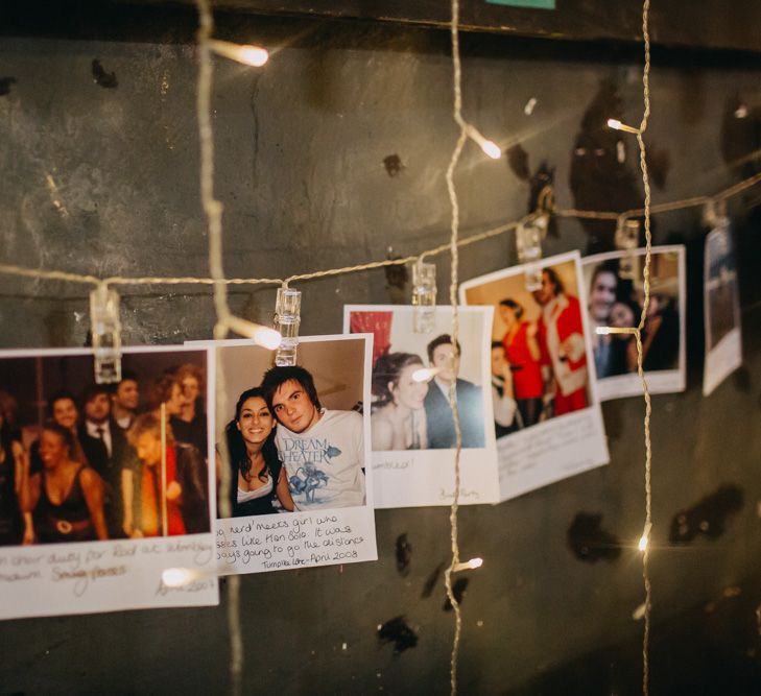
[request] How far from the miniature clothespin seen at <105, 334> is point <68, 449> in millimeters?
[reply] The distance is about 51 millimeters.
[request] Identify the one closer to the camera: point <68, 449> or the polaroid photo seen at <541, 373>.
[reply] Point <68, 449>, it seems.
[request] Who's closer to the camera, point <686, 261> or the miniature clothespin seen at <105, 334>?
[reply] The closer one is the miniature clothespin seen at <105, 334>.
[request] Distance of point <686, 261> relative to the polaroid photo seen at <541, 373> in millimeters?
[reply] It comes to 101 millimeters.
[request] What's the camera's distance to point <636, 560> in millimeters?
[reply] 481 millimeters or so.
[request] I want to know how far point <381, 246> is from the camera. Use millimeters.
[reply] Looks like 420 millimeters.
